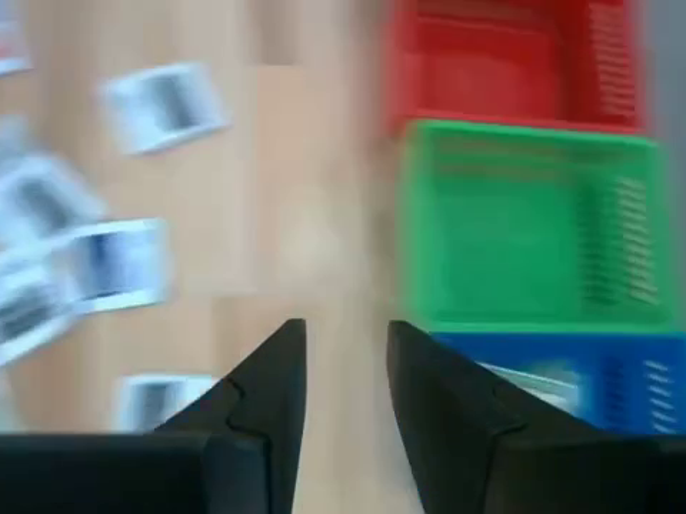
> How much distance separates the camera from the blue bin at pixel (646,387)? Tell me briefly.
Roughly 284 millimeters.
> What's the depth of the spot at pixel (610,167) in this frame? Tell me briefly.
Approximately 300 millimeters.
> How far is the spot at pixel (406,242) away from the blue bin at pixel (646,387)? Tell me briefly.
Approximately 163 millimeters.
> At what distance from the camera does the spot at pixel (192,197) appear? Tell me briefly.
Its depth is about 274 millimeters.
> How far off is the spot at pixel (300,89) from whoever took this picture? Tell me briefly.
Maybe 301 millimeters.
